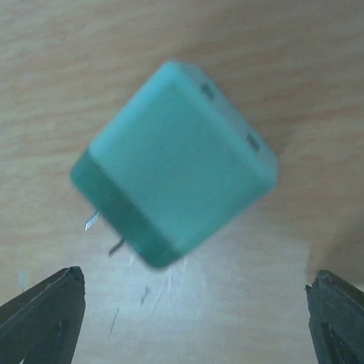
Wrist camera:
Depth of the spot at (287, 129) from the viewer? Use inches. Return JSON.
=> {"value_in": 3.4}
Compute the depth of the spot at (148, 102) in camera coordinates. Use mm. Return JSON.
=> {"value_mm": 72}
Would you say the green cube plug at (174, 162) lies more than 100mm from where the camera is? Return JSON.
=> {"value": false}
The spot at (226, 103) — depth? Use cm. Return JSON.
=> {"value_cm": 8.5}
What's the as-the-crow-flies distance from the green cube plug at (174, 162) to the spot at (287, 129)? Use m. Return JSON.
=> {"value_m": 0.038}
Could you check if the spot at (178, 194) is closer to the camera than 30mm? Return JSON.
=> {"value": false}
